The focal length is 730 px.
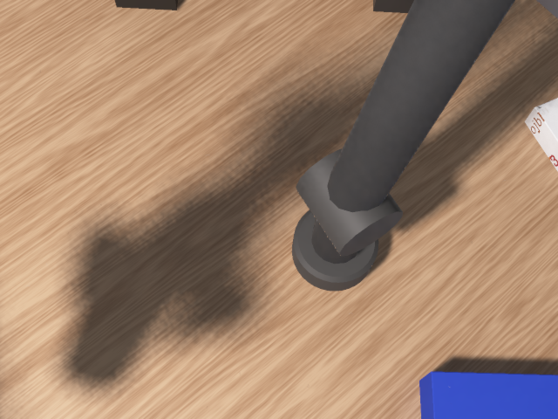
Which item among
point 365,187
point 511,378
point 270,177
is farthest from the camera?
point 270,177

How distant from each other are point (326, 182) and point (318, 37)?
0.278m

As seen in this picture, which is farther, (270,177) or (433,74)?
(270,177)

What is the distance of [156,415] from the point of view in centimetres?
61.9

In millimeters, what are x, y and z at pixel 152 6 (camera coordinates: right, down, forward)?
(-135, -215, 772)

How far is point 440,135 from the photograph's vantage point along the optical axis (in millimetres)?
732

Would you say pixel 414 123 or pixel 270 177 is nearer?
pixel 414 123

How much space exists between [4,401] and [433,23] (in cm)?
47.6

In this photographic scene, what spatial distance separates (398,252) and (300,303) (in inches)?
4.16

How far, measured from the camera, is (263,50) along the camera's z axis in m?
0.764

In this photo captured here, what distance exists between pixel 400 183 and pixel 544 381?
22.5 centimetres

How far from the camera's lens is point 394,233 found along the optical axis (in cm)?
69.0

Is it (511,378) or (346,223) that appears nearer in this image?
(346,223)

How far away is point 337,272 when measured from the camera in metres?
0.636

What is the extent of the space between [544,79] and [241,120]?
32.1 cm

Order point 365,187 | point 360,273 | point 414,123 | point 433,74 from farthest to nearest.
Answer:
1. point 360,273
2. point 365,187
3. point 414,123
4. point 433,74

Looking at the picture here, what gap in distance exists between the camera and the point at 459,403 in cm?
58.5

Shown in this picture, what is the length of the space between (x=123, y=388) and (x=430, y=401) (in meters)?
0.260

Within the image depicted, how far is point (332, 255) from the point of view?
622 mm

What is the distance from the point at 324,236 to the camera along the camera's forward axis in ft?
1.957

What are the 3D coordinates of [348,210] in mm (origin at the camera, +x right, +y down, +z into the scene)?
(51, 1, 537)

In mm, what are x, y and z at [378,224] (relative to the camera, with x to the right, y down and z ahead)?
(75, 11, 545)

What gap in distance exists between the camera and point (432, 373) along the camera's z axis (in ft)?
1.947
